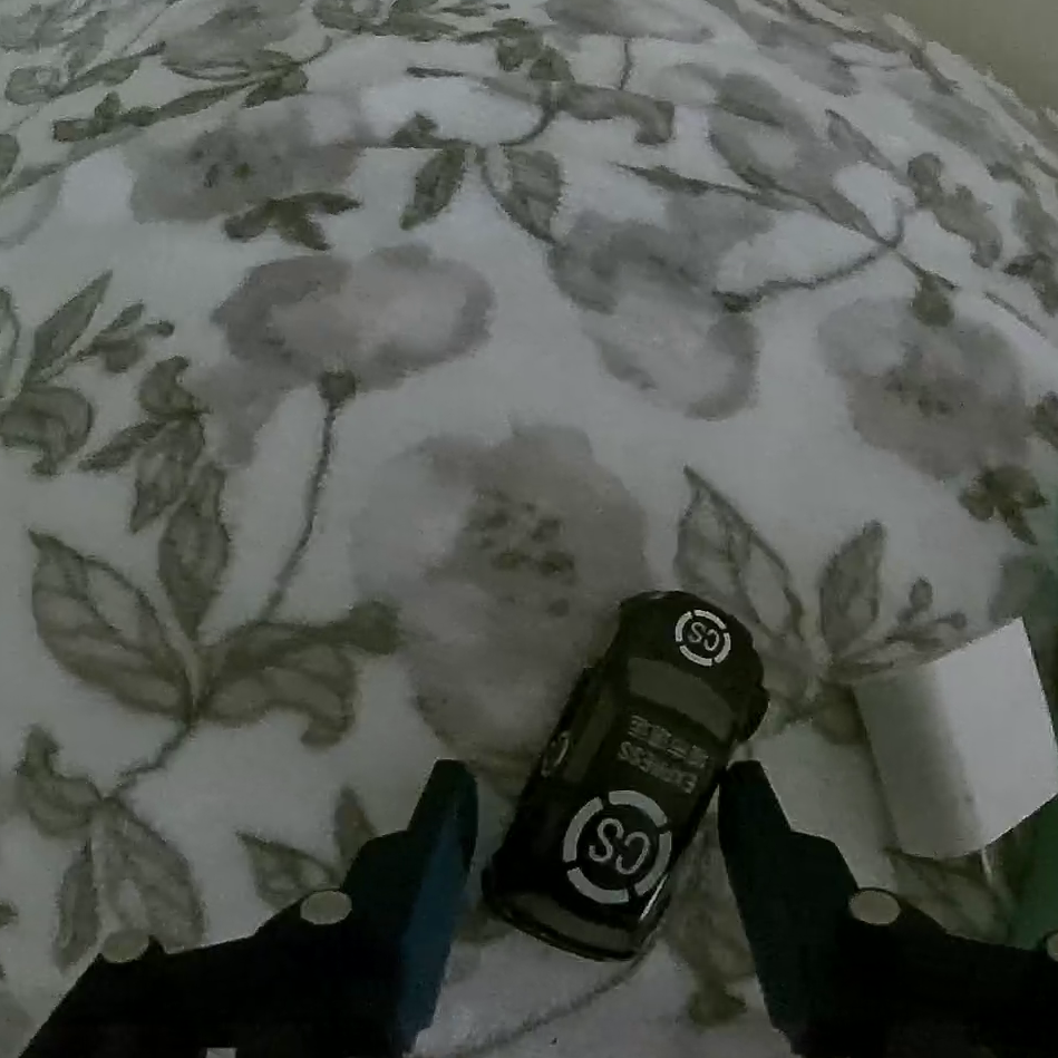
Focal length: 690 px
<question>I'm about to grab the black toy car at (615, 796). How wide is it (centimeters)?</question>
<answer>Approximately 2.9 cm.</answer>
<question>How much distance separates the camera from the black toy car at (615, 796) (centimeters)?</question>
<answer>Approximately 10.7 cm.</answer>
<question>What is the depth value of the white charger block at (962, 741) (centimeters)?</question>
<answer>The white charger block at (962, 741) sits about 12.2 cm away.</answer>
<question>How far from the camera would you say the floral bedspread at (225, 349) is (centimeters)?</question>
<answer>About 13.9 cm from the camera.</answer>
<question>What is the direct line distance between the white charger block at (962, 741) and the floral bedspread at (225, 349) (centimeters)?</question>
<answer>Just about 18.6 cm.</answer>
